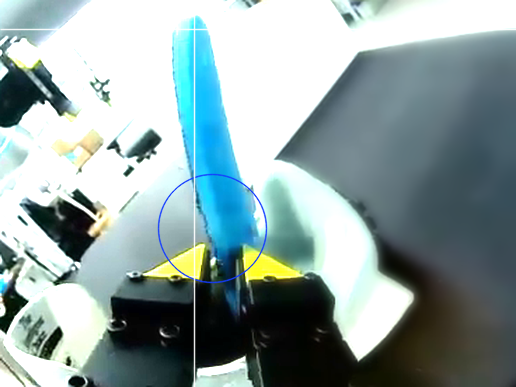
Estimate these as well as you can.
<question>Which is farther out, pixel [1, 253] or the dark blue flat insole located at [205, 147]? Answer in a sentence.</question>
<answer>In this photo, of pixel [1, 253] and the dark blue flat insole located at [205, 147], the more distant one is pixel [1, 253].</answer>
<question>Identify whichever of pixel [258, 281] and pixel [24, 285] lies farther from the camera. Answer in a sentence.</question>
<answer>In this photo, of pixel [258, 281] and pixel [24, 285], the more distant one is pixel [24, 285].</answer>
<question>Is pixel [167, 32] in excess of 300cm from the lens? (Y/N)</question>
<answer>Y</answer>
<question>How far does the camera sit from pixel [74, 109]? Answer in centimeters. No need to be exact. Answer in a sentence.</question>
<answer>Pixel [74, 109] has a depth from the camera of 30cm.</answer>
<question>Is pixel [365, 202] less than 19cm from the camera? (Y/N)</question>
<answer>N</answer>
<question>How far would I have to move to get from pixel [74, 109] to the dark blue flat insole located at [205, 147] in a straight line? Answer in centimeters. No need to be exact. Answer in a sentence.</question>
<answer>Taking depth into account, pixel [74, 109] and the dark blue flat insole located at [205, 147] are 30cm apart.</answer>
